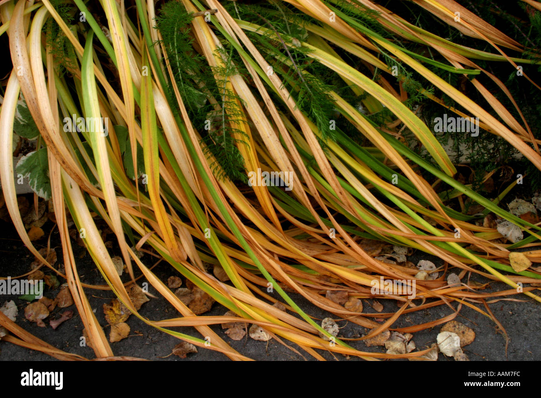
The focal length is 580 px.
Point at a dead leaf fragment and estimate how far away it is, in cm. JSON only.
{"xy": [460, 332], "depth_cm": 74.4}
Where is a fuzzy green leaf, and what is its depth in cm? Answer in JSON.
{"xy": [36, 172], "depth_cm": 76.7}
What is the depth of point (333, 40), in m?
0.84
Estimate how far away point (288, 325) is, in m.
0.74
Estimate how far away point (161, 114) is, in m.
0.74
